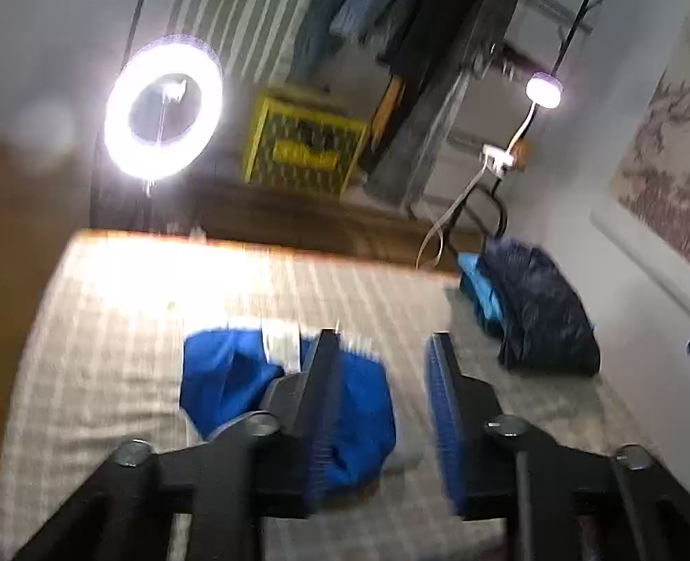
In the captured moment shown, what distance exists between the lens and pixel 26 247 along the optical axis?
1.043 m

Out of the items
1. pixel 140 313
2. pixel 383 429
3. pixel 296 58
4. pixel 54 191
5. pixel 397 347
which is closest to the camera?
pixel 383 429

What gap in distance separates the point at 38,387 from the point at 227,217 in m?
1.124

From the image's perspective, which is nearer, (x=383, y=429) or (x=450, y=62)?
(x=383, y=429)

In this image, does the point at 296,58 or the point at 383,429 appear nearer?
the point at 383,429

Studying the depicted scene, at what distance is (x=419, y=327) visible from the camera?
33.89 inches

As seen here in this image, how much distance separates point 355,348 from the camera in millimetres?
758

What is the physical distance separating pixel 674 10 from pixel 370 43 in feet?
4.526

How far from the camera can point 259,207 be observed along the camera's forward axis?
1.673 meters

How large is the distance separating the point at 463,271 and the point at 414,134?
17.59 inches

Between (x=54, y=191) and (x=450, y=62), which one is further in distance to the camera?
(x=54, y=191)

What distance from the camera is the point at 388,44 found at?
1000 millimetres

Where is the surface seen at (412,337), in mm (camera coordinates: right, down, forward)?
(133, 113, 834)

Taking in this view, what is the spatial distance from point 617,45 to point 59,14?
7.380 feet

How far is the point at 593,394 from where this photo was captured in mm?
841

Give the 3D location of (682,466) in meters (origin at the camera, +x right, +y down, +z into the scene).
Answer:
(1.122, 0.685, 1.017)

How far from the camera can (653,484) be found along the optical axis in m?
0.060

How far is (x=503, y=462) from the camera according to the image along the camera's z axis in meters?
0.076

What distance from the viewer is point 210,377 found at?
545 millimetres

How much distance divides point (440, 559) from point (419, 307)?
1.827 ft

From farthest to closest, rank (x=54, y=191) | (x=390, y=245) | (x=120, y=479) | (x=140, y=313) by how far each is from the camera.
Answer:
(x=390, y=245) → (x=54, y=191) → (x=140, y=313) → (x=120, y=479)

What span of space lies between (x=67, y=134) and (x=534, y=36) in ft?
6.025

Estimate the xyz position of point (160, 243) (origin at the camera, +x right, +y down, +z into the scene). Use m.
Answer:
(-0.378, -0.068, 0.810)
